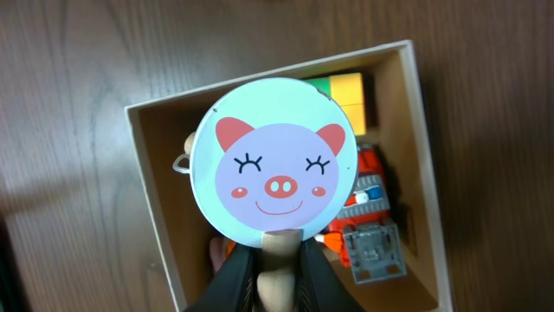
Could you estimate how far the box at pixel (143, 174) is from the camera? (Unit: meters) Roughly 0.191 meters.
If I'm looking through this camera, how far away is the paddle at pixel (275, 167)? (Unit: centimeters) The camera is 7.7 centimeters from the paddle at pixel (275, 167).
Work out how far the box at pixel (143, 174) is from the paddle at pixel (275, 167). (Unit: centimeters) Close to 14.5 centimeters.
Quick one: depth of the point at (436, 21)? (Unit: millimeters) 258 millimeters, roughly.
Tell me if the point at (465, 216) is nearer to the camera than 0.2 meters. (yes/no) no
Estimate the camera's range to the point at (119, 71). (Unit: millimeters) Depth: 285 millimeters.
